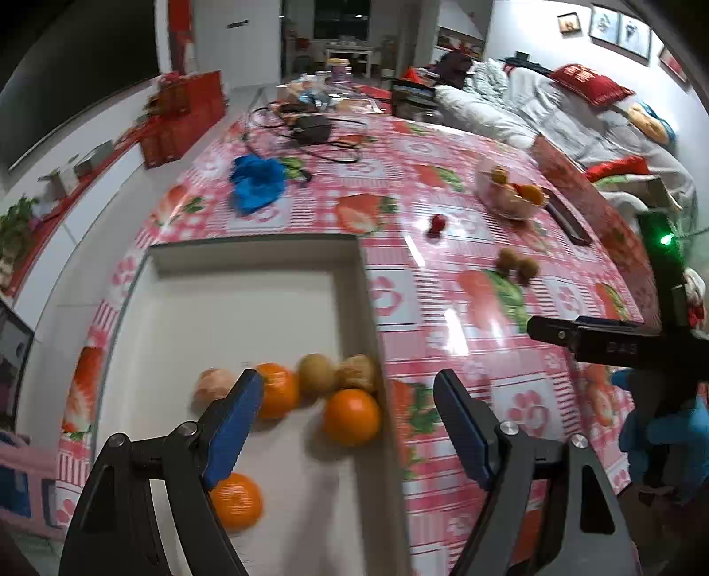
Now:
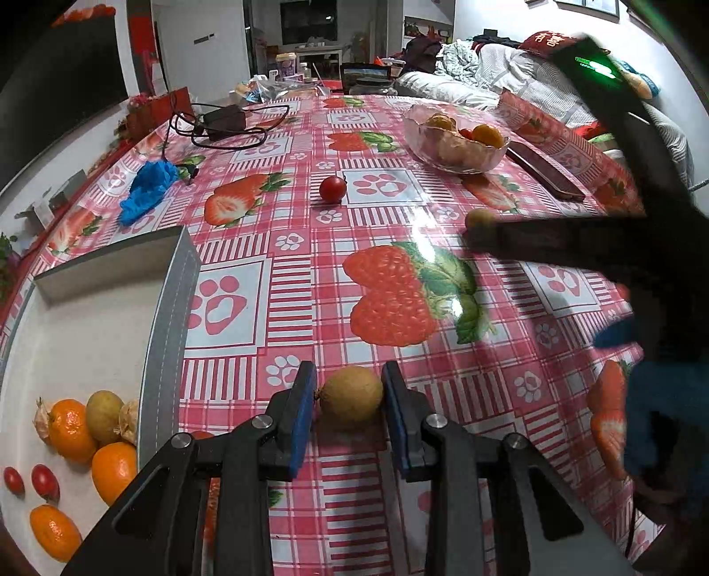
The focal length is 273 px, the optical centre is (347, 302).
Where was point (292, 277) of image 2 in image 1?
[426, 283]
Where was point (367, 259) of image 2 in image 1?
[468, 278]
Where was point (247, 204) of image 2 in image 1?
[373, 220]
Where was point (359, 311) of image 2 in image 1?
[470, 309]
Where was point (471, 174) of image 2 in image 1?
[517, 220]
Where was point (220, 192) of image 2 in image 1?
[344, 203]
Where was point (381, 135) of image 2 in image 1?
[450, 173]
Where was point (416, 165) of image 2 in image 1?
[481, 208]
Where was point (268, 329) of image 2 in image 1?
[421, 315]
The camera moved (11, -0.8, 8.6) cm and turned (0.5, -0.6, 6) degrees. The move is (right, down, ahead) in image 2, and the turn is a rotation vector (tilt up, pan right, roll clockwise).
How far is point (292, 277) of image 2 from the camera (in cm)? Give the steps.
Match in image 1: (426, 283)
Lens distortion: small
With the camera's turn undone = (426, 283) rotated by (-0.5, 0.6, -6) degrees = (427, 277)
Disparity in x = 427 − 292 = 135 px
Pixels from centre = 427 − 347 = 80 px
Depth = (focal length × move right − pixels from centre × move ahead) / disparity = (273 × 11 − 80 × 8.6) / 135 = (3003 − 688) / 135 = 2315 / 135 = 17.1 cm
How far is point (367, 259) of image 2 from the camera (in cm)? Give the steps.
Match in image 1: (468, 278)
Lens distortion: too large to triangulate
Estimated depth ≈ 17.2 cm
